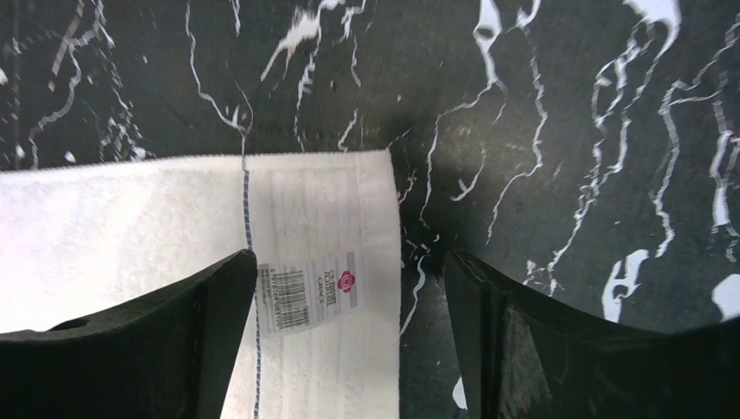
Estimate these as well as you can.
In the left-right direction, the white towel seen at column 114, row 229 is displaced from the claw by five inches left.
The white towel seen at column 114, row 229 sits seven inches from the camera.
